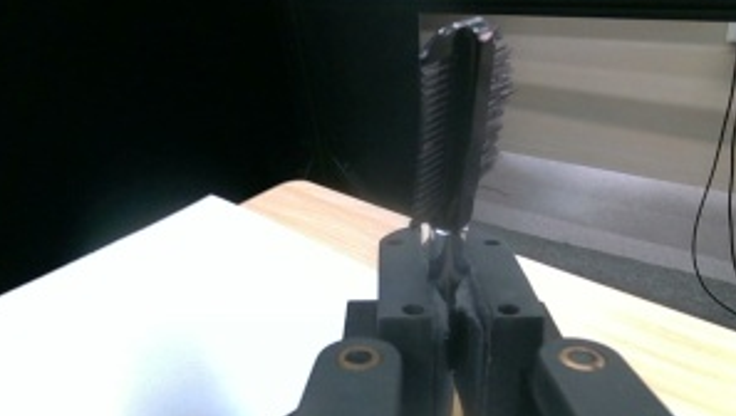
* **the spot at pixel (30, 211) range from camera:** 106cm
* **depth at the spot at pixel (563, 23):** 131cm
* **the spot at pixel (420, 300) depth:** 8cm
